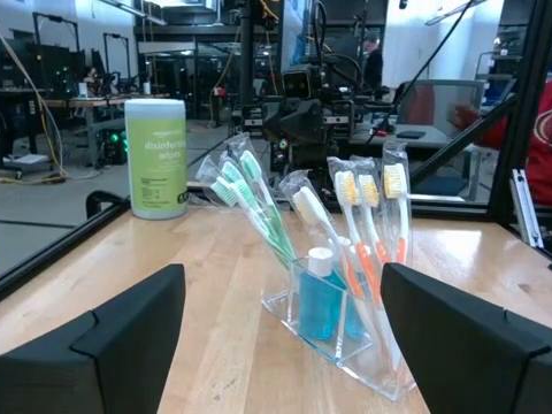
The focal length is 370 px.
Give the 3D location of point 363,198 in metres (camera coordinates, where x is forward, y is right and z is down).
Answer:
(0.328, 0.075, -0.007)

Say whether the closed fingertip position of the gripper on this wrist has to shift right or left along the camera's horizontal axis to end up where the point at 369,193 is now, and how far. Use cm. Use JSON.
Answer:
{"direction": "right", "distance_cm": 7.9}

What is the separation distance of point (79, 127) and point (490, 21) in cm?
527.8

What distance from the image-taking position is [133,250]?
560 millimetres

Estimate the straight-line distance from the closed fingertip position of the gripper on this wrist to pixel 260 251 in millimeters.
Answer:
475

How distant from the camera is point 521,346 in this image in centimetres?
6.3

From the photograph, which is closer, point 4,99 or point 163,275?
point 163,275

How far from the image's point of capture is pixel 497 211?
751 millimetres

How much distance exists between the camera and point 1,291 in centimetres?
41.2

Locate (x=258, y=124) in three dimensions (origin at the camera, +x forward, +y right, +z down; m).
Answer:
(0.604, -0.030, -0.133)

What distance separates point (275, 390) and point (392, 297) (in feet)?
0.845

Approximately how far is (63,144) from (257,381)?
16.754ft

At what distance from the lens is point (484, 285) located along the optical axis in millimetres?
514

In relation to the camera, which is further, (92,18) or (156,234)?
(92,18)

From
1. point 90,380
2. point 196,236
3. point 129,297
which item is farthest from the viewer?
point 196,236

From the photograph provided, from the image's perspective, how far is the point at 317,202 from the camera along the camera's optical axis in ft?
0.977

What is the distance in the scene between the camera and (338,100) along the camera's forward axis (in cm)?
62.4

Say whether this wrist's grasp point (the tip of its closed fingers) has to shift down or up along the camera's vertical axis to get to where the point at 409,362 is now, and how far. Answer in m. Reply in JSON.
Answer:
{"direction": "down", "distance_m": 0.019}

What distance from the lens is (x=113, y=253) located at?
543mm

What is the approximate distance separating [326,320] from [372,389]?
0.071 meters

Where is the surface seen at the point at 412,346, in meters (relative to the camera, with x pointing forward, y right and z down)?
(0.093, 0.033, 0.034)

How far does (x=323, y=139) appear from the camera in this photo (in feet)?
1.897

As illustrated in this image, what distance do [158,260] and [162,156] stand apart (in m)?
0.204

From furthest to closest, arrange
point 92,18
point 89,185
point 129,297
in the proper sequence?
point 92,18 > point 89,185 > point 129,297

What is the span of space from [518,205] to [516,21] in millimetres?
5051

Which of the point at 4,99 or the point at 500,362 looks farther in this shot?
the point at 4,99

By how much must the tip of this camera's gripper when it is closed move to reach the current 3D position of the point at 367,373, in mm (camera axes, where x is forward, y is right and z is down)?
(235, 81, 132)
